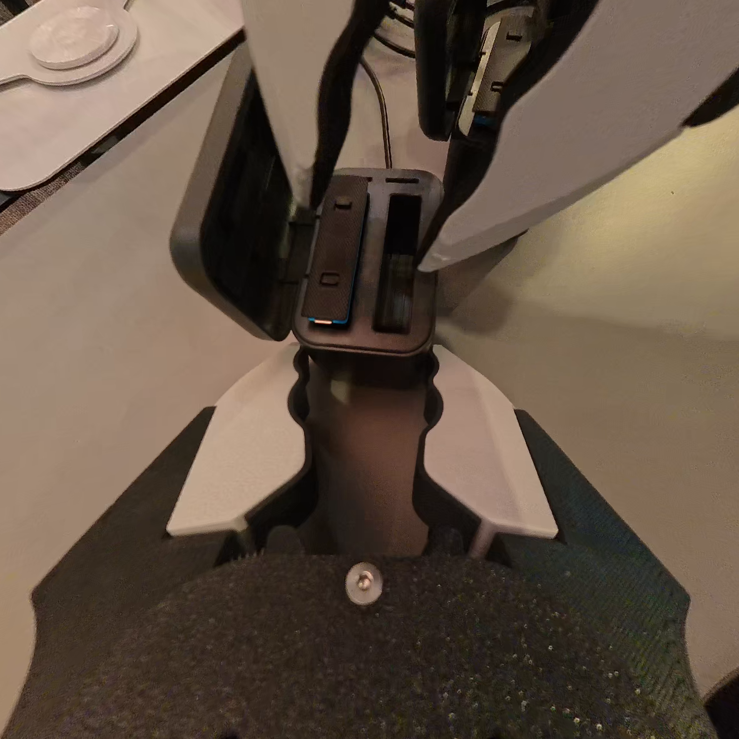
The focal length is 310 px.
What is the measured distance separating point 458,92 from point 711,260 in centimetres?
14.6

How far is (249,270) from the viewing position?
0.283ft

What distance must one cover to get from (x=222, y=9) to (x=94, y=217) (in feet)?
0.626

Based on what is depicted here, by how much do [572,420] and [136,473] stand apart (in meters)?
0.196

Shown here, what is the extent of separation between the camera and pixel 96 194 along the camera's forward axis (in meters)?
0.191

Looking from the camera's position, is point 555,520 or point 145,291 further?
point 145,291

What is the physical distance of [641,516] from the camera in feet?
0.403

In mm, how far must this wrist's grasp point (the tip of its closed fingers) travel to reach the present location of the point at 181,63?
253

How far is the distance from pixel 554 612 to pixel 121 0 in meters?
0.427

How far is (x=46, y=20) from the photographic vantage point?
0.766ft

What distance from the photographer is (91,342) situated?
16.2 cm

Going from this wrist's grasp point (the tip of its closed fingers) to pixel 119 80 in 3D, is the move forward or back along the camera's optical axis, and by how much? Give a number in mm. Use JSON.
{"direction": "forward", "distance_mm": 71}

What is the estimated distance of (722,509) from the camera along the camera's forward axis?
0.121 meters

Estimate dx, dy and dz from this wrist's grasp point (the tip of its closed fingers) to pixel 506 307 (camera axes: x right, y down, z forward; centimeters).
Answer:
(6.8, -2.1, 0.9)

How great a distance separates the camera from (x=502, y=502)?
6.6cm

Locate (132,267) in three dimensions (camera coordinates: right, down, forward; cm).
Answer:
(-13.3, -5.7, 17.4)

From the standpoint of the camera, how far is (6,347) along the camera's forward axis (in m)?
0.164

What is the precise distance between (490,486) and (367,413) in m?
0.078

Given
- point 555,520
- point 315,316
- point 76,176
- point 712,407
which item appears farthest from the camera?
point 76,176

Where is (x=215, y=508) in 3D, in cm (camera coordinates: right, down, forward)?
(-3.2, 2.8, 6.3)

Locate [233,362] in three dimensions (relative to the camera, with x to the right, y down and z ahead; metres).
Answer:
(-0.067, -0.004, 0.154)

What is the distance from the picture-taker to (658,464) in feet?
0.419

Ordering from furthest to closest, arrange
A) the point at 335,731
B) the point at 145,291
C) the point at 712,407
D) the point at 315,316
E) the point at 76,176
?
the point at 76,176 > the point at 145,291 > the point at 712,407 > the point at 315,316 > the point at 335,731

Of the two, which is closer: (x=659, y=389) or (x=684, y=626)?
(x=684, y=626)

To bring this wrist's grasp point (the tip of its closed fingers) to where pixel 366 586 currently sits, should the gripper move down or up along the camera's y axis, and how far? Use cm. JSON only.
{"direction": "down", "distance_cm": 4.6}

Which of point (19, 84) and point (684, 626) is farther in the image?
point (19, 84)
